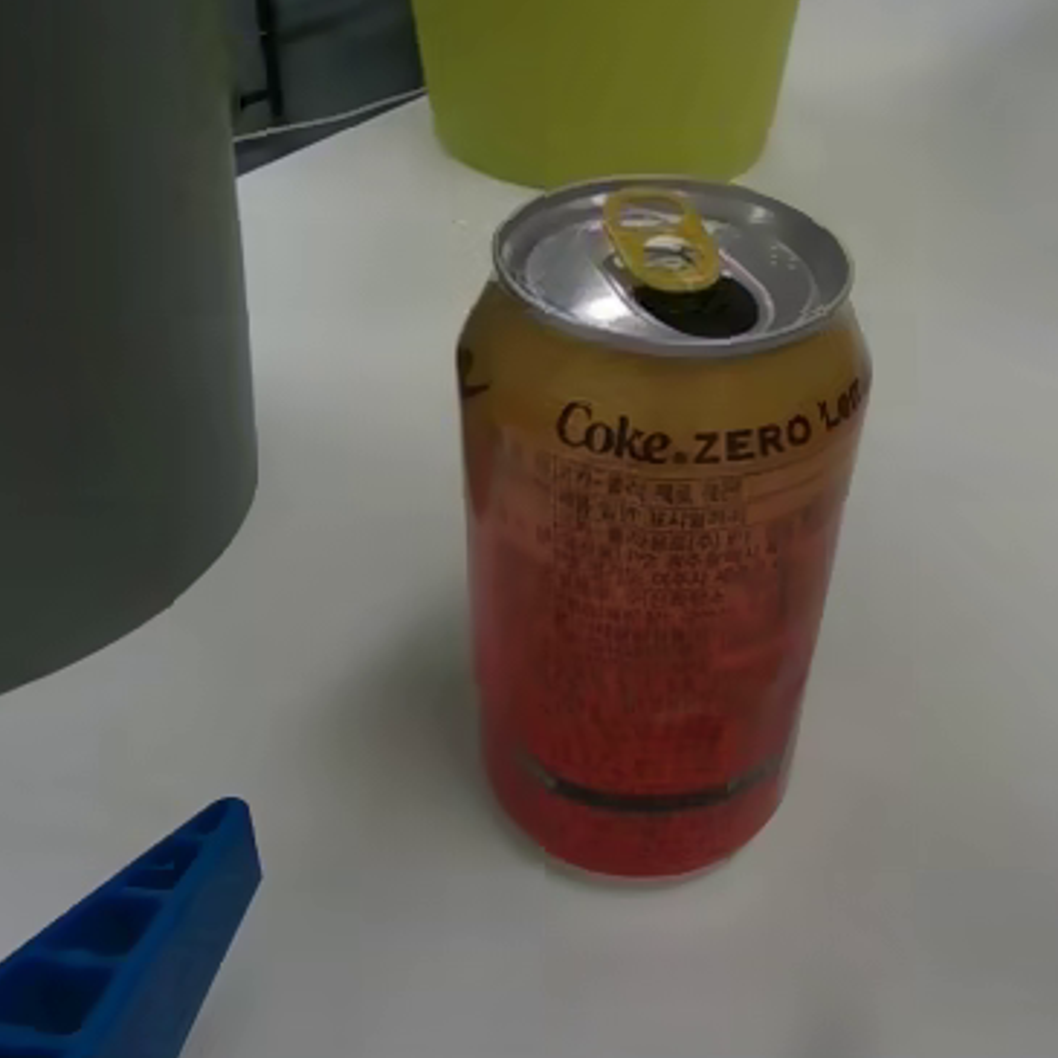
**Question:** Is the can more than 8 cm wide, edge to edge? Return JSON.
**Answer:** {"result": false}

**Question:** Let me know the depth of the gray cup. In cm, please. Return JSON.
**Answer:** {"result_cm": 21.2}

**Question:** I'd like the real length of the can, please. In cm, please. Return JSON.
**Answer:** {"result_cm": 13.2}

